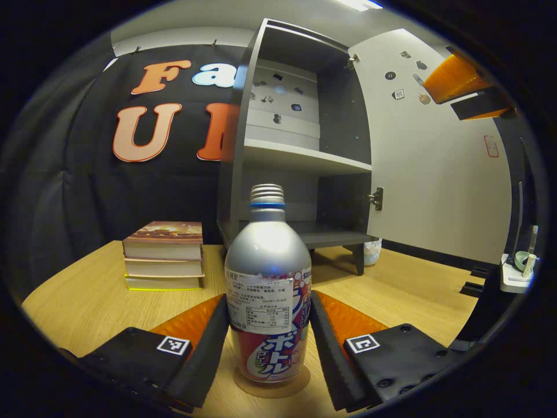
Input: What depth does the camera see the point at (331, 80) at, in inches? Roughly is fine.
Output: 23 in
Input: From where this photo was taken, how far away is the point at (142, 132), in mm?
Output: 563 mm
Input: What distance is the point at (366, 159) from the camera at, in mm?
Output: 467 mm
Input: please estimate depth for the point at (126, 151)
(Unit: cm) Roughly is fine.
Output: 55 cm
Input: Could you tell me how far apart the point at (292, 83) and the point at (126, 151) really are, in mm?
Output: 792 mm
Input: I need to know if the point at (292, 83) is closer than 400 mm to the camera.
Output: nope
